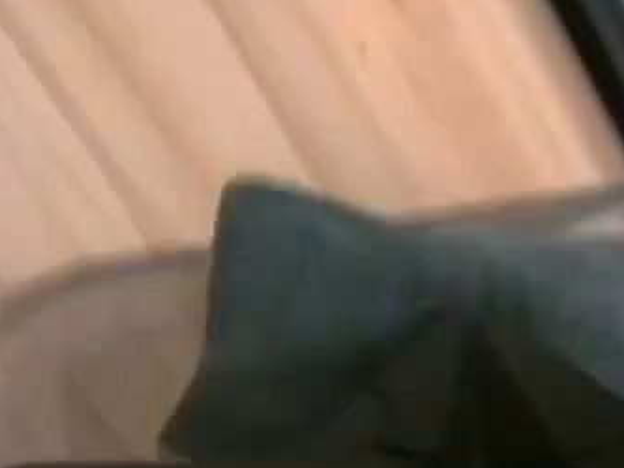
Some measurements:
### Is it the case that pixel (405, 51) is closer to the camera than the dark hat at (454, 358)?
No

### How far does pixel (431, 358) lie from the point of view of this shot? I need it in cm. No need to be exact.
Approximately 8cm

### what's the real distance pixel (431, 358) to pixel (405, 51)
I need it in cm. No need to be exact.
Approximately 17cm

